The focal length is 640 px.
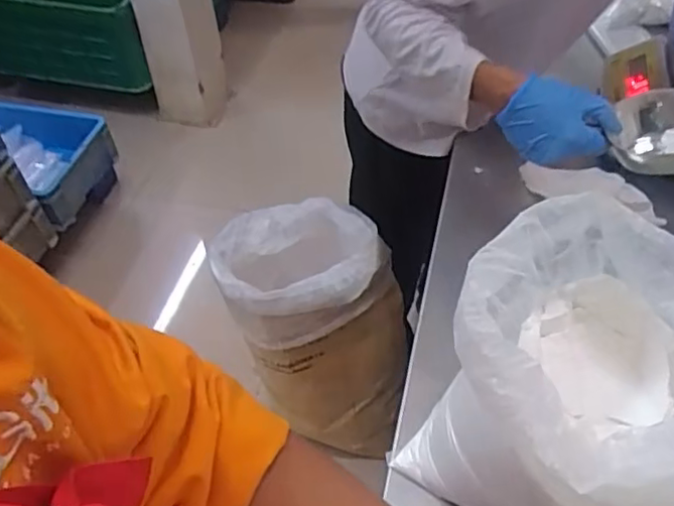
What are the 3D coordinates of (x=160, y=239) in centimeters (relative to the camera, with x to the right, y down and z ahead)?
(-57.5, -4.4, 221.6)

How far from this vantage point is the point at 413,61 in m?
0.763

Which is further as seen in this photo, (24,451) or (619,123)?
(619,123)

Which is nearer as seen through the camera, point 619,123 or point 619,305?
point 619,305

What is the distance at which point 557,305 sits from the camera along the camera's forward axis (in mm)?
546

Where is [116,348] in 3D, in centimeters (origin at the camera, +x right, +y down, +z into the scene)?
(-11.7, 5.1, 36.1)

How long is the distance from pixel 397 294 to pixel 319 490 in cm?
89.5

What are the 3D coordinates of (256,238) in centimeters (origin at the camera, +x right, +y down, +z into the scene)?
(-16.0, -2.9, 133.6)

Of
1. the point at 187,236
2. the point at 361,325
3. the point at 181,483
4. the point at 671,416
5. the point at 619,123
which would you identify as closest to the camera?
the point at 181,483

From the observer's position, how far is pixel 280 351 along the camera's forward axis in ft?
3.937

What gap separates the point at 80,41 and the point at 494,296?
2406 millimetres

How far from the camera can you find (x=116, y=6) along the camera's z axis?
7.544ft

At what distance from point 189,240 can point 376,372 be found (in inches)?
40.76

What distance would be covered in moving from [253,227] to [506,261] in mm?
896

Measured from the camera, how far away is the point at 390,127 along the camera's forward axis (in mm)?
1053

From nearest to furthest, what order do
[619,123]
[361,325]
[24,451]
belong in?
[24,451], [619,123], [361,325]

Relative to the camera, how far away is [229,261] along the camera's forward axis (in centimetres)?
126.9

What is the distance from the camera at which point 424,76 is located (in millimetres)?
756

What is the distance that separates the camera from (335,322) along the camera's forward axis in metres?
1.184

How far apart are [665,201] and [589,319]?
474mm

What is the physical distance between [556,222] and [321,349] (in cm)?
78.2

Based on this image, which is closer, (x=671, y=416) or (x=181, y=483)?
(x=181, y=483)

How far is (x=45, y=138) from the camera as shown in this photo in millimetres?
2191
